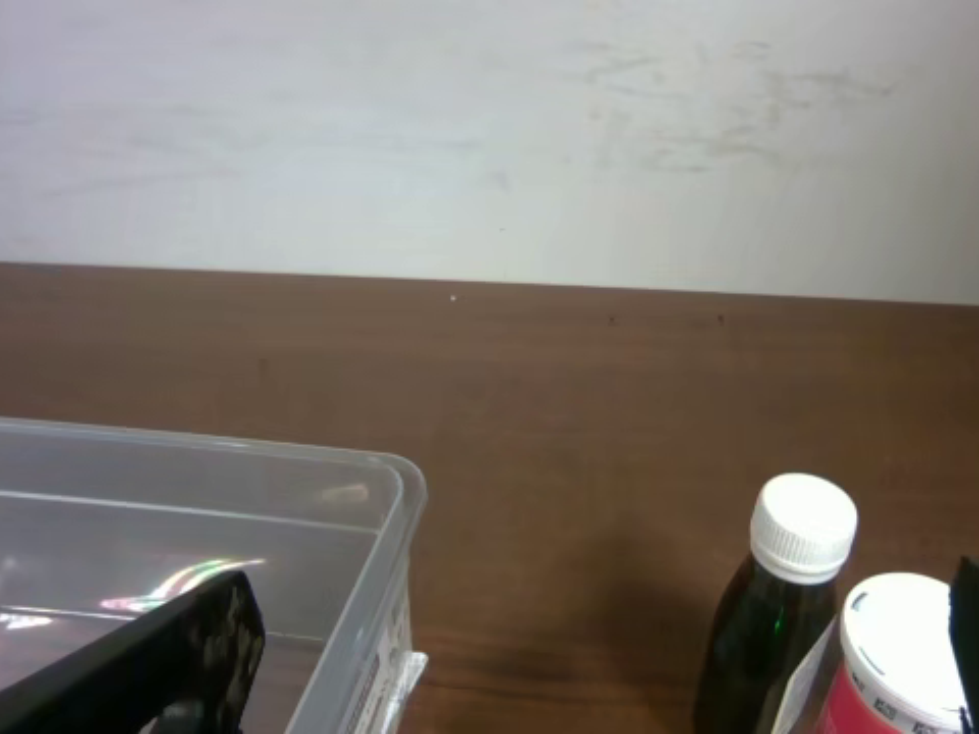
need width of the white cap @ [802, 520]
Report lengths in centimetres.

2.9 centimetres

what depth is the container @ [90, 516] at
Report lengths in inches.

9.8 inches

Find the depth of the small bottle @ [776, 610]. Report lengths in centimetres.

20.5 centimetres

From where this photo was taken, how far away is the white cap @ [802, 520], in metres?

0.194 metres

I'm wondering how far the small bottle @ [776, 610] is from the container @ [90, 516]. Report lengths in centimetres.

25.1 centimetres

